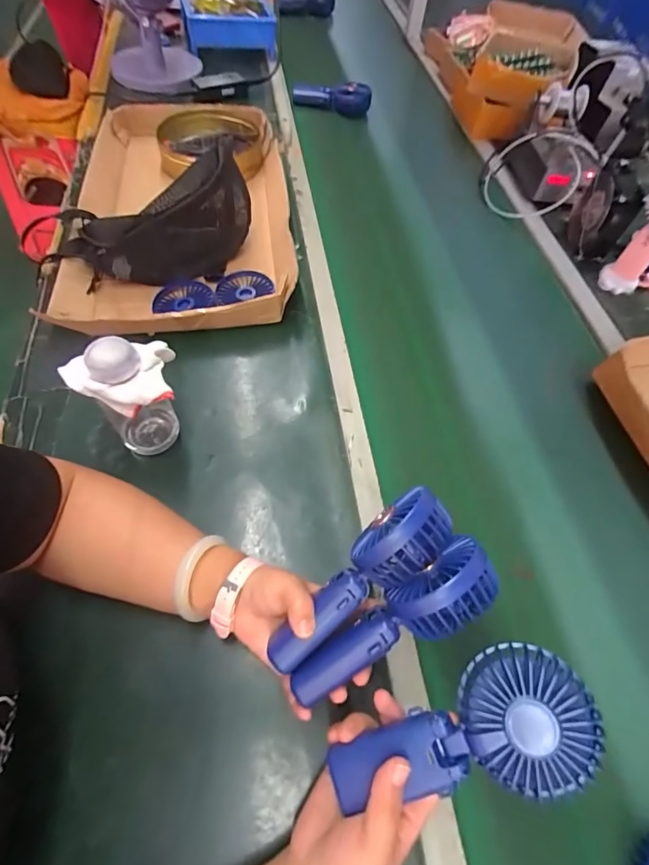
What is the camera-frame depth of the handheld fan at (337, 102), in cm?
98.8
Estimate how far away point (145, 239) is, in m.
0.554
